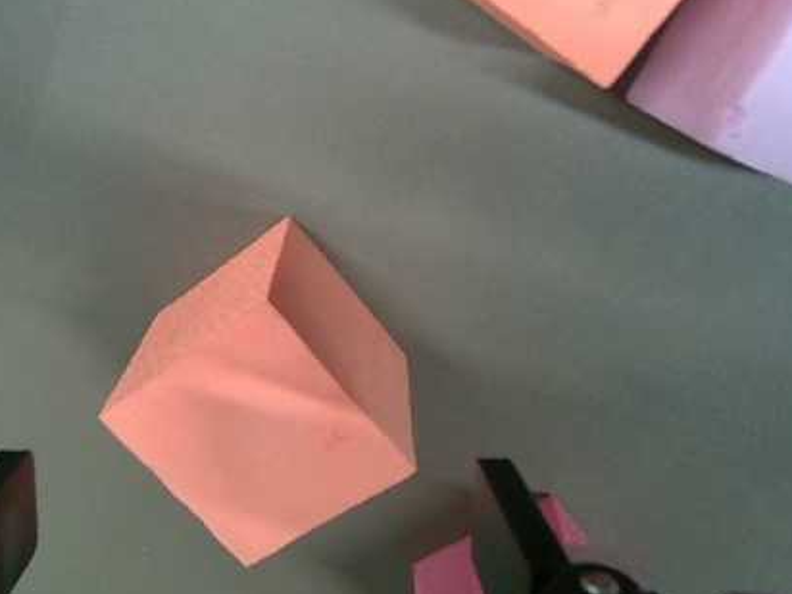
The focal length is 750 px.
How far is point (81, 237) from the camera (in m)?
0.248
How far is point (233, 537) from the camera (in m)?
0.206
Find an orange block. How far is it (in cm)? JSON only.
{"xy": [258, 416], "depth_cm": 19.3}
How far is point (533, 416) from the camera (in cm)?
25.2
